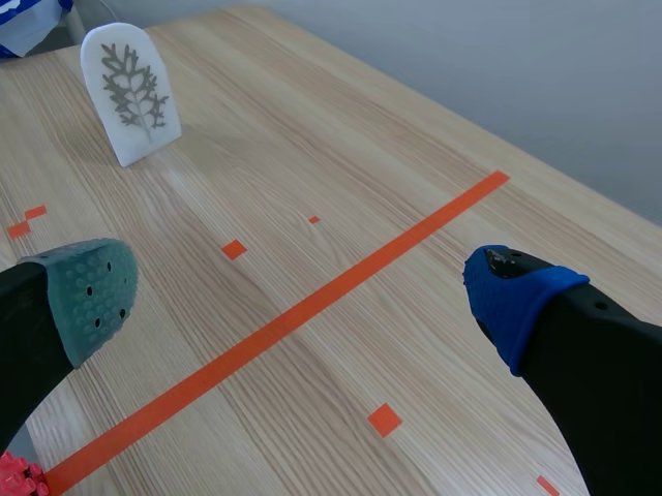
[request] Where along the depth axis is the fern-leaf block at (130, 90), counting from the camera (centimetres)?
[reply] 44.6 centimetres, roughly.
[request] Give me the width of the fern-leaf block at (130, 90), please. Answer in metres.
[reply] 0.090 metres
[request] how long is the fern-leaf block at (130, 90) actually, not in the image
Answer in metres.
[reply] It's 0.142 metres long.
